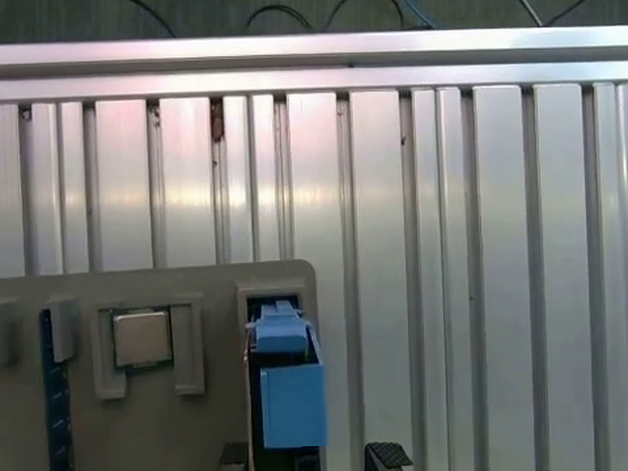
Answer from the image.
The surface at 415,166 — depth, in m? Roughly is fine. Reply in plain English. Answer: The surface at 415,166 appears at a camera distance of 0.34 m.
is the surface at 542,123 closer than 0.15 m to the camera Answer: Nope
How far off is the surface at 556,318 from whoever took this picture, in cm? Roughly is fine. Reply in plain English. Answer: From the lens, the surface at 556,318 is about 34 cm away.
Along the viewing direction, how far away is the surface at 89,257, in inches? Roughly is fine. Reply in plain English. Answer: The surface at 89,257 sits 12 in from the camera.
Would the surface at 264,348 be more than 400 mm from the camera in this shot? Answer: Nope
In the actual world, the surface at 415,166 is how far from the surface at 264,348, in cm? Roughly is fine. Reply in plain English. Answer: The distance separating the surface at 415,166 and the surface at 264,348 is roughly 21 cm.
